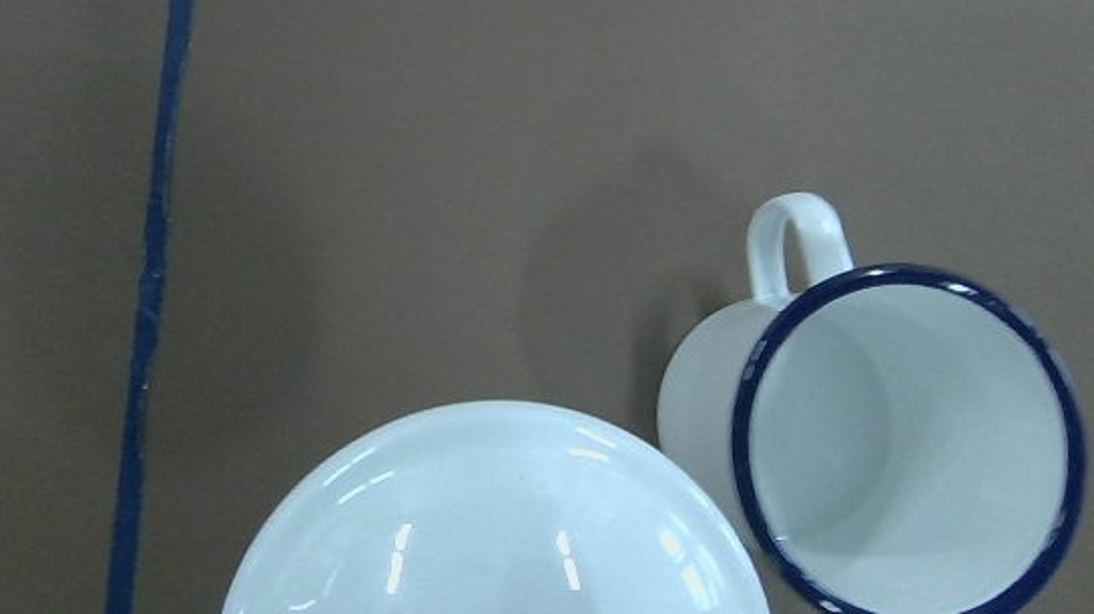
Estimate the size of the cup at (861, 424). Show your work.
Actual span ≈ 13.6 cm
Edge pixels: (695, 329), (1069, 544)
Span in the image = √((1069 − 695)² + (544 − 329)²) = 431 px
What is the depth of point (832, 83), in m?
0.386
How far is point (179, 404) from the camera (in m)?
0.355
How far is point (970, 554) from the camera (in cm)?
28.1
